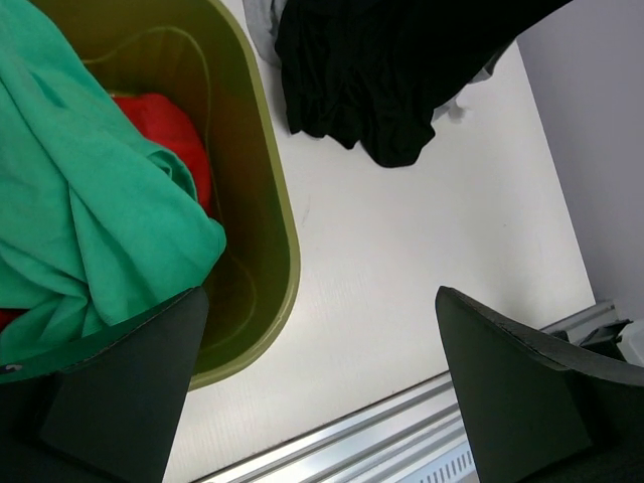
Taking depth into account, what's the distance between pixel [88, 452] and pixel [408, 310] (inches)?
It comes to 18.6 in.

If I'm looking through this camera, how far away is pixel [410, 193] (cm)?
It's roughly 56.7 cm from the lens.

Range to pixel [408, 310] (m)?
That's 0.520 m.

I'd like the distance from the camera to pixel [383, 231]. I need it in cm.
Roughly 52.6 cm from the viewpoint.

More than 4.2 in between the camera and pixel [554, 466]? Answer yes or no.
No.

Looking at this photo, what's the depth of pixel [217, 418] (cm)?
Approximately 37.4 cm.

